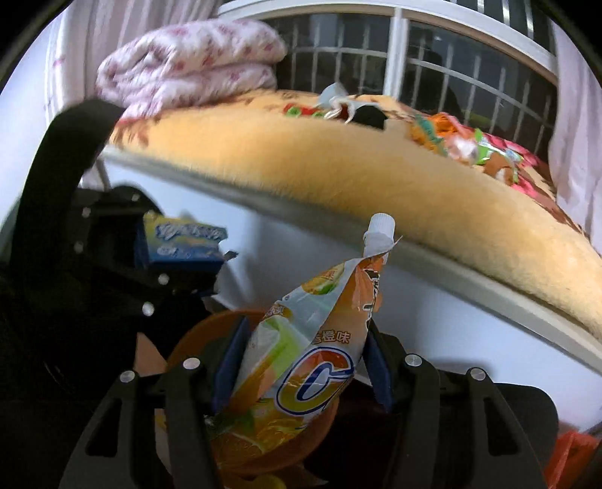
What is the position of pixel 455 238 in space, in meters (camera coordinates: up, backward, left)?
(0.016, -0.142, -0.111)

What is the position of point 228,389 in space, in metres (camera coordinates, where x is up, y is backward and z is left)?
(-0.049, -0.075, 0.029)

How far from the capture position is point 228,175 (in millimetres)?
214

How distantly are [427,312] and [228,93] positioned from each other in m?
0.737

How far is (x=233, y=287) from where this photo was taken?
0.464 meters

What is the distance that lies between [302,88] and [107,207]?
1.036 meters

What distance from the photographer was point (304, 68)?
758mm

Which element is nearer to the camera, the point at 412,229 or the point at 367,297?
the point at 367,297

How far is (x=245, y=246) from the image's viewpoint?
34.7 centimetres

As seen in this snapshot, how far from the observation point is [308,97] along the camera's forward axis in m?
0.577

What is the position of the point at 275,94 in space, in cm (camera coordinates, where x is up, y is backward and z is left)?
(48.9, -55.1, 8.1)

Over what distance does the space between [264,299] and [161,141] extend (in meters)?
0.325

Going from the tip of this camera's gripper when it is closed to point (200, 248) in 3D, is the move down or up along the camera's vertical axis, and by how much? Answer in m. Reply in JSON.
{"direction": "up", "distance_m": 0.046}

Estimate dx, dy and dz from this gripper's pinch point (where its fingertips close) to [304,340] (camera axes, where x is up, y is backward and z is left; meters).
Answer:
(0.006, 0.043, 0.001)

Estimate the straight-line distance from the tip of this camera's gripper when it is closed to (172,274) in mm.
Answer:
91

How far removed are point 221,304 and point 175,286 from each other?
1.455ft

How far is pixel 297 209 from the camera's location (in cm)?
20.9

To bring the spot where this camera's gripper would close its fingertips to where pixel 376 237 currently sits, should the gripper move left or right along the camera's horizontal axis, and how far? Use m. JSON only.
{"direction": "right", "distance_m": 0.038}

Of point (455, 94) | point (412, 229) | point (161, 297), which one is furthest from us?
point (455, 94)

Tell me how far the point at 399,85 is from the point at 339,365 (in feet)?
2.773

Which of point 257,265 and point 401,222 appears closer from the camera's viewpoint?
point 401,222

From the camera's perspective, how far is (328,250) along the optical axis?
0.262m

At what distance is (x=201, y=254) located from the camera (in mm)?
157

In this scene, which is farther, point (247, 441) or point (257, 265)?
point (257, 265)

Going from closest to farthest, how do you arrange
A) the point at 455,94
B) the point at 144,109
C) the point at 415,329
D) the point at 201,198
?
the point at 415,329, the point at 201,198, the point at 144,109, the point at 455,94

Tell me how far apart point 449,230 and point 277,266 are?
241mm

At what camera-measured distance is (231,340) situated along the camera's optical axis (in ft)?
0.293
